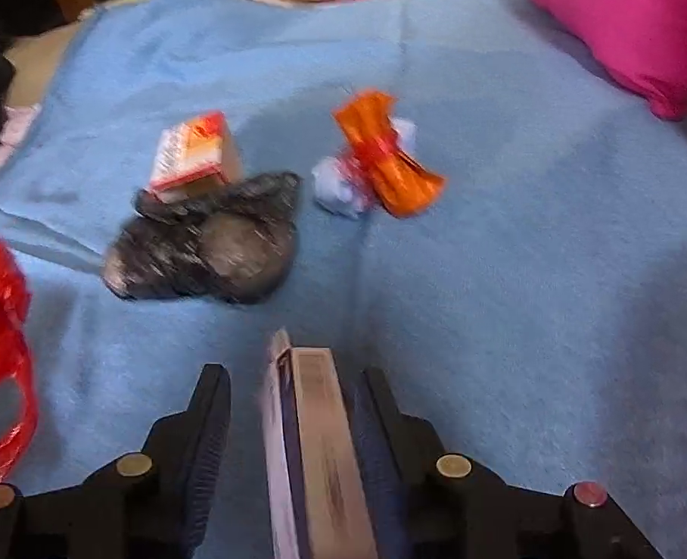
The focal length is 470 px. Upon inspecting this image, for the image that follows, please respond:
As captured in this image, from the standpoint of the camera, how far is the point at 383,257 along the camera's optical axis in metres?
0.243

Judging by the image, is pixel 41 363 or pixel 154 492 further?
pixel 41 363

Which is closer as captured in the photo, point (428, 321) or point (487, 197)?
point (428, 321)

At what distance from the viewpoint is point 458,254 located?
237 millimetres

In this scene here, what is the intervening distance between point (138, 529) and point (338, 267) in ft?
0.628

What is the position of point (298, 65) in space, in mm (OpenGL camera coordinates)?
(-42, 217, -436)

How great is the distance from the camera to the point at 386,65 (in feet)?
1.286

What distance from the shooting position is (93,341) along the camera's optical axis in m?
0.256

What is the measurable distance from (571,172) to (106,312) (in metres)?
0.307

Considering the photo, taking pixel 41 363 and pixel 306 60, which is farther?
pixel 306 60

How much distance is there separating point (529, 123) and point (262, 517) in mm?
291

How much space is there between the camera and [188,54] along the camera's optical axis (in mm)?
522

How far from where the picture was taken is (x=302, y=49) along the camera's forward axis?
46.5 cm

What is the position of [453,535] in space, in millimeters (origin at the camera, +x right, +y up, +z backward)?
(20, -43, -69)

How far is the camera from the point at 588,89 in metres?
0.315

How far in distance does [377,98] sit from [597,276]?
0.474 ft

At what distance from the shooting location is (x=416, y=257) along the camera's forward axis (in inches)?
9.42
